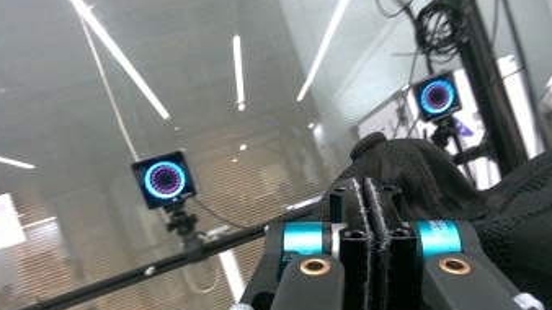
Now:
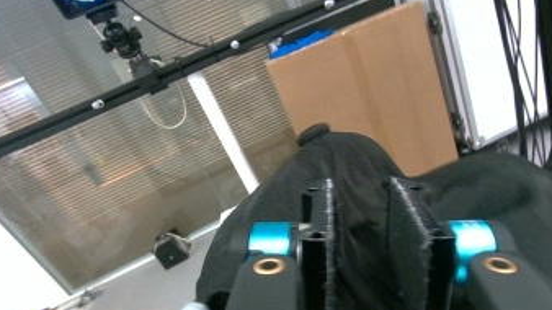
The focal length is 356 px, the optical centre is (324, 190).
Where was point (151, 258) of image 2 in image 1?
out of view
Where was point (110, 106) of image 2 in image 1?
[159, 272]
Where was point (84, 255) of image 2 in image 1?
out of view
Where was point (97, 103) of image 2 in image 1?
[149, 270]
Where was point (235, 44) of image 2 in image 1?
[269, 228]
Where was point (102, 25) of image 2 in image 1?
[171, 213]
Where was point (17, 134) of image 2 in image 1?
[76, 293]
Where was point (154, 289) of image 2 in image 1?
out of view
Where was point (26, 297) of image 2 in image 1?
out of view
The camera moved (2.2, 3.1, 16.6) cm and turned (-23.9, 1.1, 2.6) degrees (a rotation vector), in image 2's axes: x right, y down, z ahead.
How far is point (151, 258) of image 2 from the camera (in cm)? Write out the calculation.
In image 1: out of view, so can't triangulate
Estimated depth ~ 257.3 cm
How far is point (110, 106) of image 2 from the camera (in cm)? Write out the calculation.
In image 1: (159, 272)
Lens distortion: small
Corrected for the turn = (159, 272) rotated by (23.9, -1.1, -2.6) degrees = (153, 129)
Shift in x = 153 - 110 = 43 px
Pixels from centre = 153 - 324 = -171 px
Depth = (focal length * move right - pixels from centre * move ahead) / shift = (356 * 2.2 - (-171) * 16.6) / 43 = (783.2 - (-2838.6)) / 43 = 3621.8 / 43 = 84.2 cm
